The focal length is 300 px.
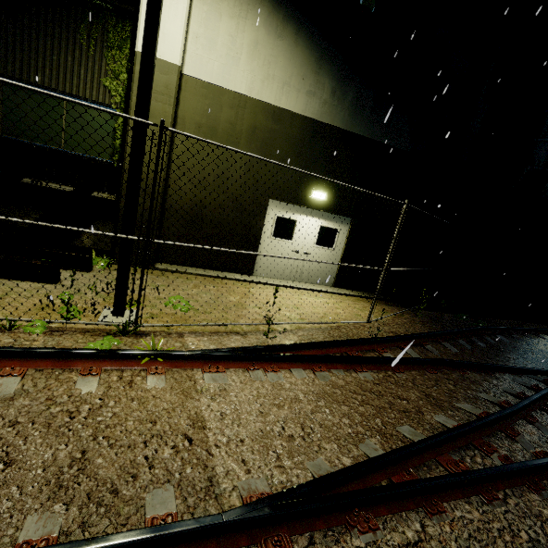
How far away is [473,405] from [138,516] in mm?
4695

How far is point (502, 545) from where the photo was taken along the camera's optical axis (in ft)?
8.28

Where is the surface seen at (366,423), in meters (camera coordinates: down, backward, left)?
(1.80, -3.60, -1.10)

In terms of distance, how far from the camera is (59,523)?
1.88 metres

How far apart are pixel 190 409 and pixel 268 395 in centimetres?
99

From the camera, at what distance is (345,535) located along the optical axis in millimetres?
2254

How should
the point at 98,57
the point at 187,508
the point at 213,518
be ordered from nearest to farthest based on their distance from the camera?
the point at 213,518
the point at 187,508
the point at 98,57

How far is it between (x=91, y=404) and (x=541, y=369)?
8.20 meters

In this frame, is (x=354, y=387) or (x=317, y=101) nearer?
(x=354, y=387)

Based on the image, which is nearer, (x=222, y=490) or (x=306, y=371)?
(x=222, y=490)

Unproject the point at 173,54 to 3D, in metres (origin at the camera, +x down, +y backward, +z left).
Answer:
(-5.13, -6.85, 2.36)

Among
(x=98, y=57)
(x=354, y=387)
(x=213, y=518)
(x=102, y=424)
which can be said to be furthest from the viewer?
(x=98, y=57)

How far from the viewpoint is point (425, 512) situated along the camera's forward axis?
261cm

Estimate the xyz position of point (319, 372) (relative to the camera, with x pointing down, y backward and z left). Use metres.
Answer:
(1.48, -4.45, -0.68)

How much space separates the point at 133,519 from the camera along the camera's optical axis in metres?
2.02

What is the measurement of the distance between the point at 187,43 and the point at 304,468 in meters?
9.11

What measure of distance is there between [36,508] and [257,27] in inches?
387

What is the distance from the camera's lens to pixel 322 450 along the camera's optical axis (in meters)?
3.04

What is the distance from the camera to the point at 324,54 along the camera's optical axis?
8.30m

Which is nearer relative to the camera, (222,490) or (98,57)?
(222,490)

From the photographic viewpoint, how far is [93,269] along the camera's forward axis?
704cm

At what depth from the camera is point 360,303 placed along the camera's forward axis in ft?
31.9

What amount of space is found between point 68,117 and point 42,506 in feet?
32.5
